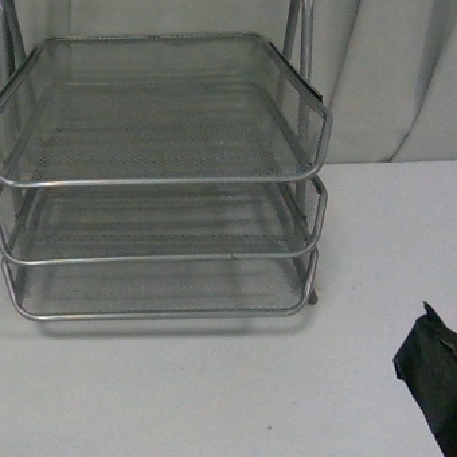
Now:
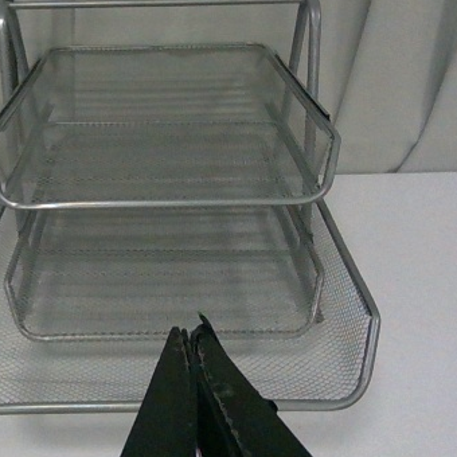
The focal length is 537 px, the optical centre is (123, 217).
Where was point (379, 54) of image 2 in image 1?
[372, 43]
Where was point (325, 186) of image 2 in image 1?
[318, 163]
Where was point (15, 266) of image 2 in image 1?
[12, 249]
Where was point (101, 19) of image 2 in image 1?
[97, 9]
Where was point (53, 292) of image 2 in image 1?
[50, 277]
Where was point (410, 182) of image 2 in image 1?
[403, 171]
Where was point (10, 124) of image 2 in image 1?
[7, 107]
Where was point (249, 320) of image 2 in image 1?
[244, 302]
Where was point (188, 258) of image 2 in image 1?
[184, 244]
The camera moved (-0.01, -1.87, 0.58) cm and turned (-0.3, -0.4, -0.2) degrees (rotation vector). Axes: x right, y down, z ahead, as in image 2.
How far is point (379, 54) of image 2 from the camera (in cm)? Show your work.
Same point in image 1: (372, 43)
Lens distortion: small
Without the rotation = (372, 43) rotated by (0.3, 0.4, 0.2) degrees = (378, 40)
Shift in y = 40 - 54 = -14 px
Pixels from centre = 40 - 217 = -177 px
Depth = (focal length * move down - pixels from centre * move ahead) / shift = (537 * (-1.87) - (-177) * 0.58) / (-14) = (-1004.19 - (-102.66)) / (-14) = -901.53 / (-14) = 64.4 cm
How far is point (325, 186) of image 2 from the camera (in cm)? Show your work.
Same point in image 1: (318, 163)
Lens distortion: small
Without the rotation = (318, 163) rotated by (0.3, 0.4, 0.2) degrees = (323, 161)
Shift in y = 161 - 186 = -25 px
Pixels from centre = 161 - 217 = -56 px
Depth = (focal length * move down - pixels from centre * move ahead) / shift = (537 * (-1.87) - (-56) * 0.58) / (-25) = (-1004.19 - (-32.48)) / (-25) = -971.71 / (-25) = 38.9 cm
